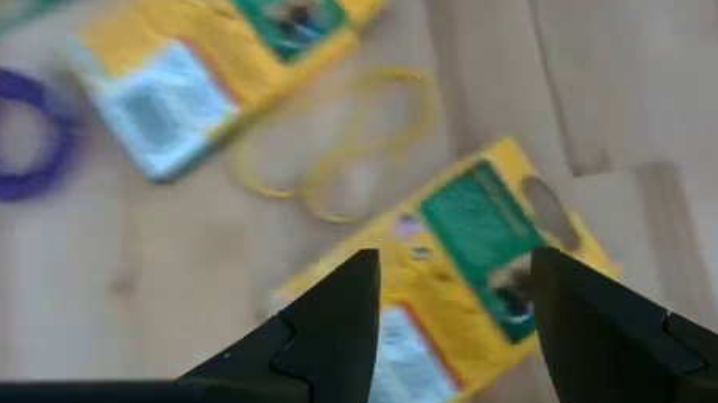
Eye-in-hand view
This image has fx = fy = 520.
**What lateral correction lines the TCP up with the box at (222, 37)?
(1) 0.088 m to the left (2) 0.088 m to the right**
1

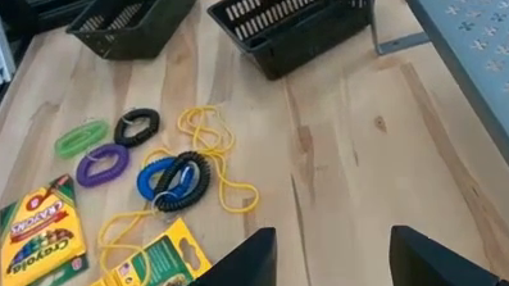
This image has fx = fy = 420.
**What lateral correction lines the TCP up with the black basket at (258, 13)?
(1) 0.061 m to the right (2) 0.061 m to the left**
2

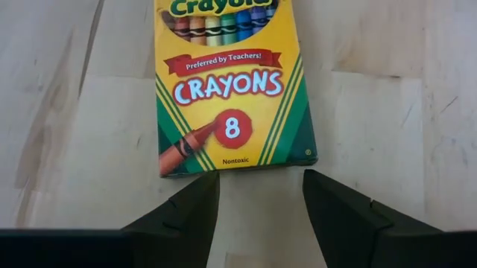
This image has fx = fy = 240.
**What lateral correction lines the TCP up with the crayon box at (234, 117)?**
0.013 m to the left

